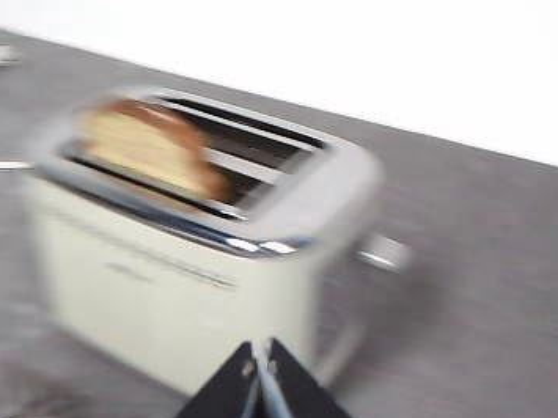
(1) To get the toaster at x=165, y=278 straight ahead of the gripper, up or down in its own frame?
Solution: down
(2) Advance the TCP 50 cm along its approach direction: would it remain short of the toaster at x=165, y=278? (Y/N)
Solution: N
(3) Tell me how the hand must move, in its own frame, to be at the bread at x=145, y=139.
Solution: left: 7.6 cm; down: 4.4 cm; forward: 34.7 cm
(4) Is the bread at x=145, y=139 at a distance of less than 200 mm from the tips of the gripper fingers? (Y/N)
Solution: N
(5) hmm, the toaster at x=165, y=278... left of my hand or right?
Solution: left
